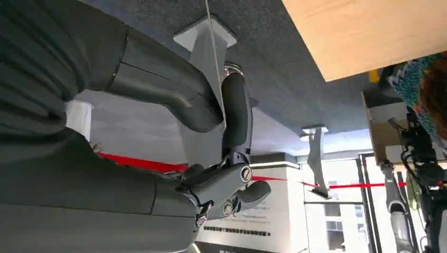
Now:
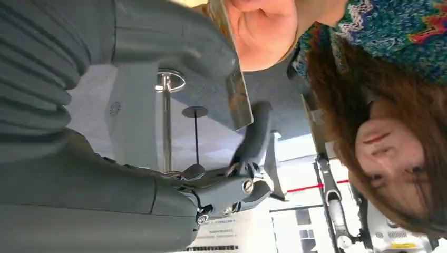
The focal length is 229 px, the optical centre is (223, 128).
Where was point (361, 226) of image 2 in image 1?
[428, 243]
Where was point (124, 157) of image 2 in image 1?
[196, 155]
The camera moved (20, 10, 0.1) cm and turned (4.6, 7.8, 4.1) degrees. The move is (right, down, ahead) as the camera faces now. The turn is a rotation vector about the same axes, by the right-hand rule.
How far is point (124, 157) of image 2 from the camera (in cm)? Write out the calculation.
In image 1: (196, 155)
Lens distortion: small
Without the rotation = (196, 155) rotated by (-4.6, -7.8, -4.1) degrees = (166, 178)
Disparity in x = 166 - 124 = 42 px
Pixels from centre = 166 - 223 = -57 px
Depth = (focal length × move right - pixels from centre × move ahead) / disparity = (229 × 20 - (-57) × 0.1) / 42 = (4580 - (-5.7)) / 42 = 4585.7 / 42 = 109.2 cm
